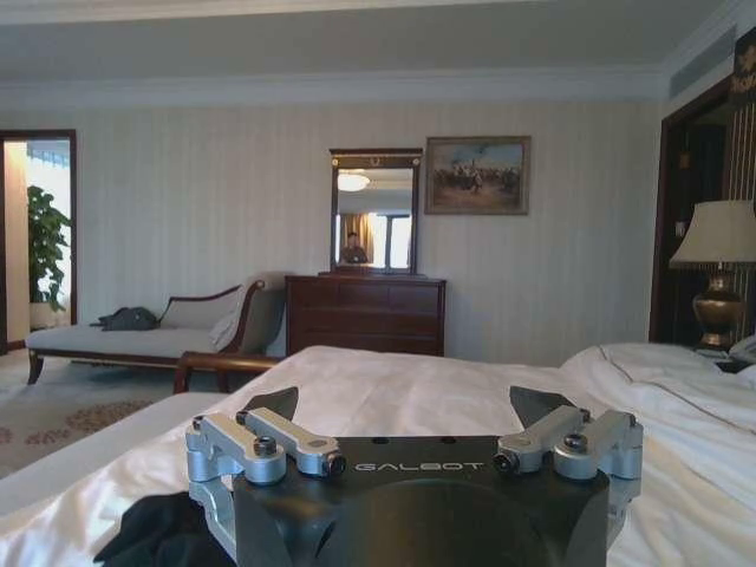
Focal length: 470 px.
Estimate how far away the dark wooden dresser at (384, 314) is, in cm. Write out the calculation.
Actual size ~ 107.1 cm
Edges: (287, 313), (443, 315)
Apparent size = sqrt((443 - 287)**2 + (315 - 313)**2) = 156 px
Depth = focal length * actual size / apparent size = 470 * 107.1 / 156 = 322.7 cm
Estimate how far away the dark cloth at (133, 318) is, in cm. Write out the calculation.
Actual size ~ 42.6 cm
Edges: (99, 318), (157, 318)
Apparent size = 157 - 99 = 58 px
Depth = focal length * actual size / apparent size = 470 * 42.6 / 58 = 345.2 cm
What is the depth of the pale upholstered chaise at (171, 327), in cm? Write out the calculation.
Actual size ~ 175.6 cm
Edges: (28, 348), (283, 311)
Apparent size = sqrt((283 - 28)**2 + (348 - 311)**2) = 258 px
Depth = focal length * actual size / apparent size = 470 * 175.6 / 258 = 319.9 cm
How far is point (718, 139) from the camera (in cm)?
286.3
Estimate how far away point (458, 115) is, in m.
3.437
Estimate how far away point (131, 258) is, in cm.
380.8
